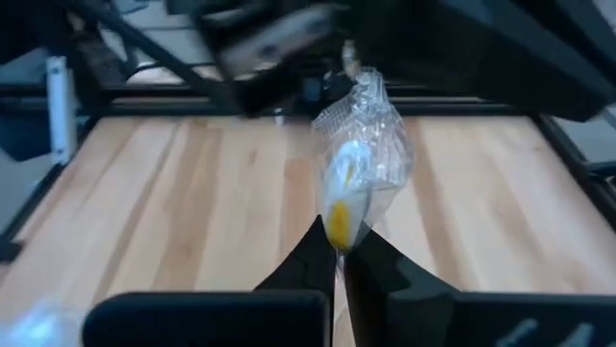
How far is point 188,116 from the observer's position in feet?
1.729

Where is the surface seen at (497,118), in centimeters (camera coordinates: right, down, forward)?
(31.5, -9.3, 51.7)

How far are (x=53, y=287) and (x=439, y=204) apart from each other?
45.5cm

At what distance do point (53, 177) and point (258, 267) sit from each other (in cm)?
33.2

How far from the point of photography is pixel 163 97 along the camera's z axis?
1.770 ft

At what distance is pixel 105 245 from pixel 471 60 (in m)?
0.413

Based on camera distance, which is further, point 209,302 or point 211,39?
point 211,39

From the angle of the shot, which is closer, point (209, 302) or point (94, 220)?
point (209, 302)

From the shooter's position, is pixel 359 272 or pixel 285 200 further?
pixel 285 200

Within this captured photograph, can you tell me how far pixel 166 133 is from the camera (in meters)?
0.498

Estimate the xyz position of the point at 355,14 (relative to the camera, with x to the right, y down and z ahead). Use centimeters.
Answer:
(1.6, -5.2, 10.2)

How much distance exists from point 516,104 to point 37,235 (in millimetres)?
491

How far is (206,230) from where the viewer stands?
0.379 meters

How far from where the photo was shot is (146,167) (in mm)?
450

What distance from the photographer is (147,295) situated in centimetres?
3.5

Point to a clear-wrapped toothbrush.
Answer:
(357,145)

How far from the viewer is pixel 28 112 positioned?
52.2 cm

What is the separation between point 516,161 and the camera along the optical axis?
1.477 ft
